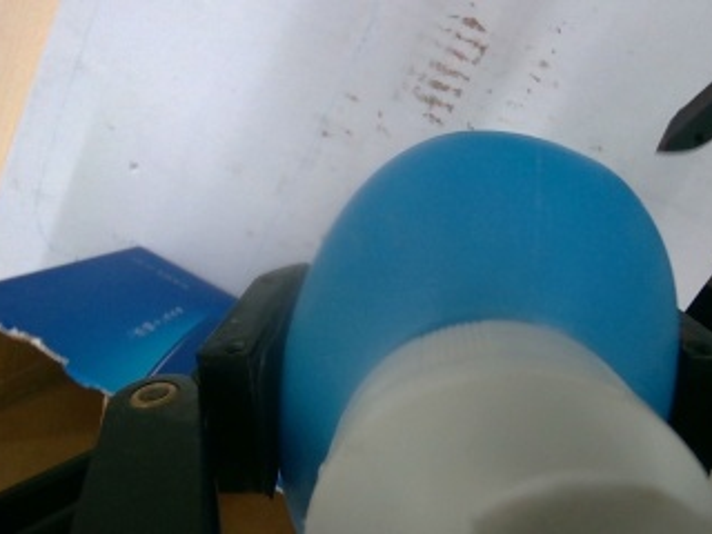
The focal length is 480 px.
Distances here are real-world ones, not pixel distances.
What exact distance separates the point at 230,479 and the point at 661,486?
0.060 m

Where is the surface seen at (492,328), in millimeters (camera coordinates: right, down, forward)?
(17, 8, 60)

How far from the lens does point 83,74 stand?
37.0 centimetres

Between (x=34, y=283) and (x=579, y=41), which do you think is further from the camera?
(x=579, y=41)

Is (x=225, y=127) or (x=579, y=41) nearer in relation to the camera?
(x=579, y=41)

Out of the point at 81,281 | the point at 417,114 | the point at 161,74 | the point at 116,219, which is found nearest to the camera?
the point at 81,281

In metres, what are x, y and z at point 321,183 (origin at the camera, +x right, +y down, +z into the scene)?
(-0.025, -0.062, 0.360)

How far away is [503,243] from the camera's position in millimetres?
66

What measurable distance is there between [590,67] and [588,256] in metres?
0.308

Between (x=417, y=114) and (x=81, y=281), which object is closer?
(x=81, y=281)

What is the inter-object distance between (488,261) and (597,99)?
31.3 centimetres

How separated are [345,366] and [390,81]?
0.304 m

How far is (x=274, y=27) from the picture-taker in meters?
0.341

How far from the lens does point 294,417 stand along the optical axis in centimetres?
7.6

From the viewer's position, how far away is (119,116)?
0.373 m

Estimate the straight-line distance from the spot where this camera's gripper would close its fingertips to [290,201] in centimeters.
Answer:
26.9

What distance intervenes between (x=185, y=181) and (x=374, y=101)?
15.5 centimetres

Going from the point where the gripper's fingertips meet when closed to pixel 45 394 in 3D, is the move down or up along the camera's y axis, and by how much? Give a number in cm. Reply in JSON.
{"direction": "down", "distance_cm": 8.0}

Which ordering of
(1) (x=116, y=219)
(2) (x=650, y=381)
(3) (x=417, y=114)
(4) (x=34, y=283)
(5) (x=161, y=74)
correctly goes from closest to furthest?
(2) (x=650, y=381) < (4) (x=34, y=283) < (3) (x=417, y=114) < (5) (x=161, y=74) < (1) (x=116, y=219)

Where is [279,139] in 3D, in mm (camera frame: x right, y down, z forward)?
(-55, -93, 358)

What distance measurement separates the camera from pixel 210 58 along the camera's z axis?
0.353 meters

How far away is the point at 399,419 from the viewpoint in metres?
0.049

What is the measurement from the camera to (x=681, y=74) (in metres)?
0.304

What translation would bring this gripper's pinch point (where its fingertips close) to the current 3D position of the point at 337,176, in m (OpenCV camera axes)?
(-0.032, -0.074, 0.245)

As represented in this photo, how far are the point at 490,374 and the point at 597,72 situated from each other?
33.4 cm

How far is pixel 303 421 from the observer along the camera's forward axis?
7.4 cm

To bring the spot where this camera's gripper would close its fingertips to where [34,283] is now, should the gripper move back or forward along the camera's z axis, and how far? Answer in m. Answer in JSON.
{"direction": "forward", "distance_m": 0.170}
